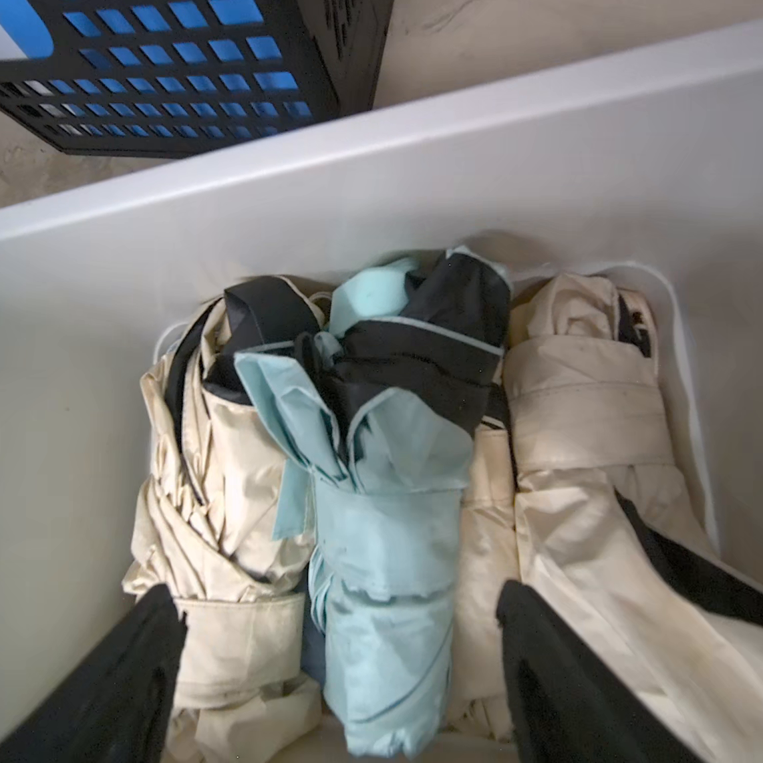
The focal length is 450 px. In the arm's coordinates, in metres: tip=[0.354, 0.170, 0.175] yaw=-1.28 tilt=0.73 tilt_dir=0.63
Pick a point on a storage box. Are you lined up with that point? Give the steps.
Storage box: at (400, 170)
Where the gripper would land if it went straight down: (390, 564)
Error right in the image ≈ 0.010 m
Error up in the image ≈ 0.112 m
Image right, in the arm's axes = (cos(yaw), sin(yaw)) = (cos(-1.28), sin(-1.28)) = (0.287, -0.958)
Image up, in the arm's axes = (-sin(yaw), cos(yaw)) = (0.958, 0.287)
Move = error right * image right + error up * image up = 0.010 * (0.287, -0.958) + 0.112 * (0.958, 0.287) = (0.110, 0.023) m
Target = tip + move = (0.354, 0.170) + (0.110, 0.023) = (0.464, 0.193) m
Length of the move = sqrt(0.110^2 + 0.023^2) = 0.112 m
Lined up (within 0.02 m)? 0.112 >= 0.02, so no
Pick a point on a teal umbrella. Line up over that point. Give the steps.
Teal umbrella: at (389, 515)
Where the gripper would land if it went straight down: (390, 564)
Error right in the image ≈ 0.000 m
Error up in the image ≈ 0.015 m
Image right, in the arm's axes = (cos(yaw), sin(yaw)) = (cos(-1.28), sin(-1.28)) = (0.287, -0.958)
Image up, in the arm's axes = (-sin(yaw), cos(yaw)) = (0.958, 0.287)
Move = error right * image right + error up * image up = 0.000 * (0.287, -0.958) + 0.015 * (0.958, 0.287) = (0.014, 0.004) m
Target = tip + move = (0.354, 0.170) + (0.014, 0.004) = (0.368, 0.174) m
Length of the move = sqrt(0.014^2 + 0.004^2) = 0.015 m
Lined up to begin with (within 0.02 m)? 0.015 < 0.02, so yes
